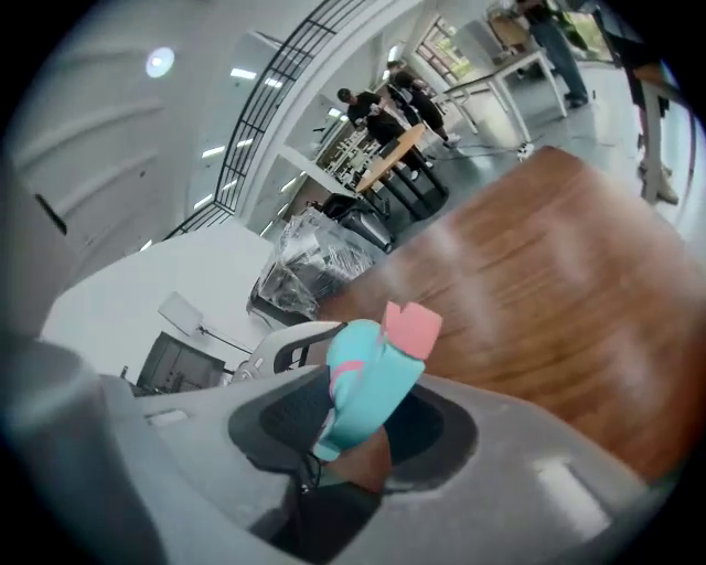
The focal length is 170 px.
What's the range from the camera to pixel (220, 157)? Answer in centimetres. 284.4 centimetres
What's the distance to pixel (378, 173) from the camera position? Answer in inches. 51.4 inches
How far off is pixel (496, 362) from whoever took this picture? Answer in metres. 0.180 metres
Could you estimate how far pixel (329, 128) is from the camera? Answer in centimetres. 311.7 centimetres
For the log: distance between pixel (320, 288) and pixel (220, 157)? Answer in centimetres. 476.4 centimetres
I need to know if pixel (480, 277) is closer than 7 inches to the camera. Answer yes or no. No
